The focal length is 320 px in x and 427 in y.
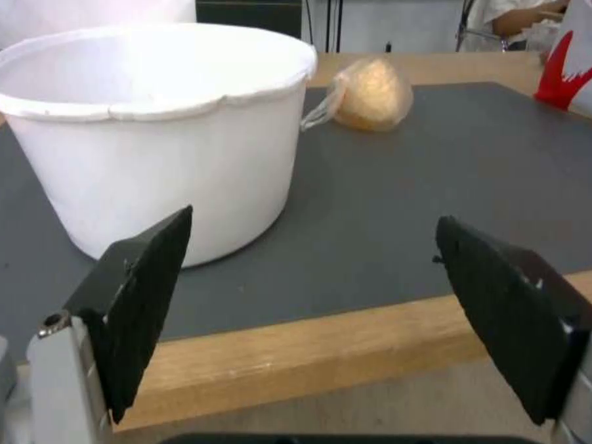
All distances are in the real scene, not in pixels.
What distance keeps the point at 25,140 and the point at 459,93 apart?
58.0 centimetres

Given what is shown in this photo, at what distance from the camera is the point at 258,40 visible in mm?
305

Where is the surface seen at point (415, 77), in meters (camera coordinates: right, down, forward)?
(0.227, -0.207, 0.617)

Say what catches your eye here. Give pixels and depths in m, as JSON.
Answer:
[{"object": "bowl", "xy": [151, 134], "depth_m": 0.154}, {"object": "ball", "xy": [371, 98], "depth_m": 0.383}]

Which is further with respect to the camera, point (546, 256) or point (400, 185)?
point (400, 185)

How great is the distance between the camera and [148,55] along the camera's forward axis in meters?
0.314

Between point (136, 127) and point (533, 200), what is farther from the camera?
point (533, 200)

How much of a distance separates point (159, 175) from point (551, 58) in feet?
1.993

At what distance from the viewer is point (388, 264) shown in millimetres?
227

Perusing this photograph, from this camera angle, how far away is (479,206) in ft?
0.935

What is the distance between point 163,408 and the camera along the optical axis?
0.522 feet

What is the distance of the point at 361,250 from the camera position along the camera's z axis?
237 millimetres

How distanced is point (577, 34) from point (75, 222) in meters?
0.634

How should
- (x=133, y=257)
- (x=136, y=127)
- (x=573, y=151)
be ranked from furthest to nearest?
(x=573, y=151) > (x=136, y=127) > (x=133, y=257)

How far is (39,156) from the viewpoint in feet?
0.547

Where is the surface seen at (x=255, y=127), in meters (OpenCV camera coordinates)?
(-0.023, -0.040, 0.182)

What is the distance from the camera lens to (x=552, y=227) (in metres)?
0.263

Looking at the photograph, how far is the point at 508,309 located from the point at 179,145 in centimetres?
14.7
